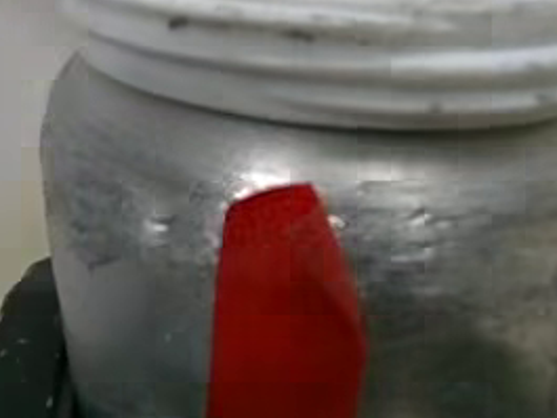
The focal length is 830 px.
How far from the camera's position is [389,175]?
0.180ft

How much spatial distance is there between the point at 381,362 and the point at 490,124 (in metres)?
0.017

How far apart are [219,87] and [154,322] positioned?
0.017 metres

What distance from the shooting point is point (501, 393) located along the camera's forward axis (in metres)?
0.058

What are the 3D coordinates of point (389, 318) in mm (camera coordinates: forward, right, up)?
(55, 7, -7)

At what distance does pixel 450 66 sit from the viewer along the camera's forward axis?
53mm

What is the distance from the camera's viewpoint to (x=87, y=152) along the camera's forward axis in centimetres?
6.0

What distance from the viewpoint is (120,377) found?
5.9 centimetres

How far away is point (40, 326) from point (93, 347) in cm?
1.2

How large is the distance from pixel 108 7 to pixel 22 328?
0.096 feet

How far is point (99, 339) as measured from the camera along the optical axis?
0.197 feet

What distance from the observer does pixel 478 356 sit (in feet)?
0.186

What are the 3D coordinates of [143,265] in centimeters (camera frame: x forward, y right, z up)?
(5.7, -0.9, -0.4)

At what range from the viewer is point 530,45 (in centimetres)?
5.6

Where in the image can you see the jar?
[328,320]
